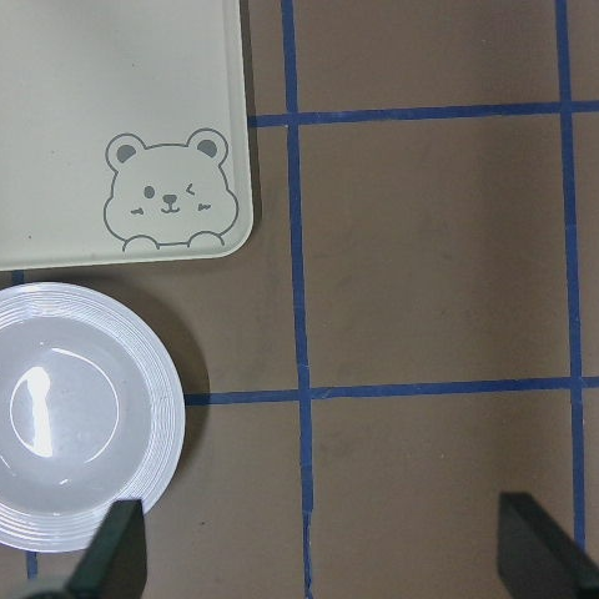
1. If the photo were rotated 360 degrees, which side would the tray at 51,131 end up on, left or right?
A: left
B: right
A
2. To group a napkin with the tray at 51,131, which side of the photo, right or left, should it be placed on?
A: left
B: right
A
